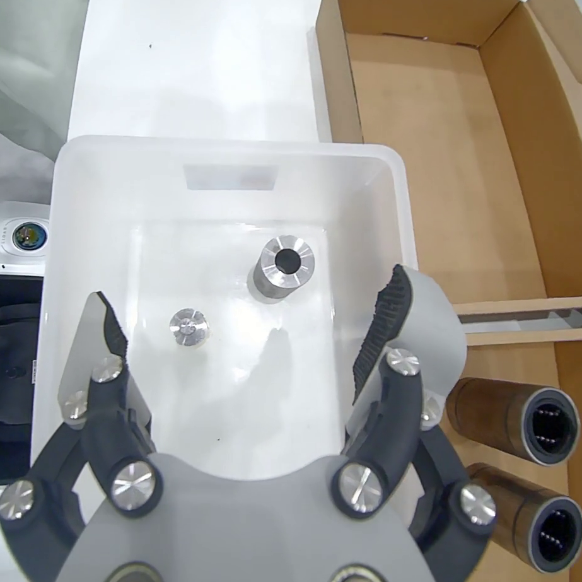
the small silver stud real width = 2.2cm
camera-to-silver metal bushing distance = 21.1cm
